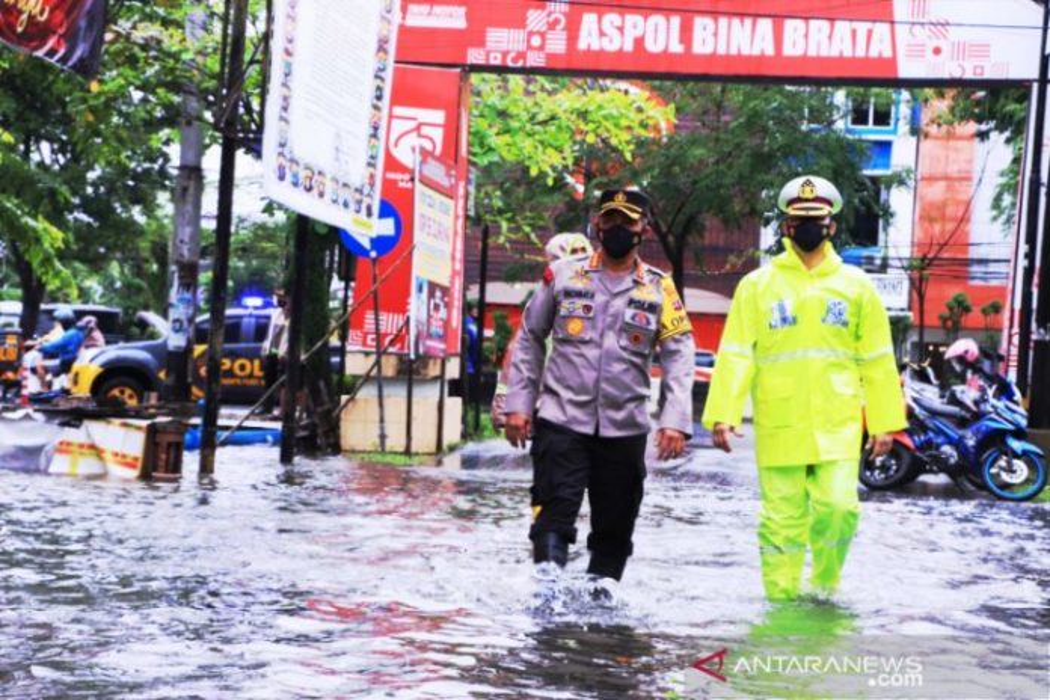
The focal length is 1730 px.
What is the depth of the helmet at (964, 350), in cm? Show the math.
Edges: (944, 353), (980, 353)
Actual size: about 34.4 cm
Size in pixels = 980 - 944 = 36 px
Distance = focal length * actual size / size in pixels = 1730 * 34.4 / 36 = 1653.1 cm
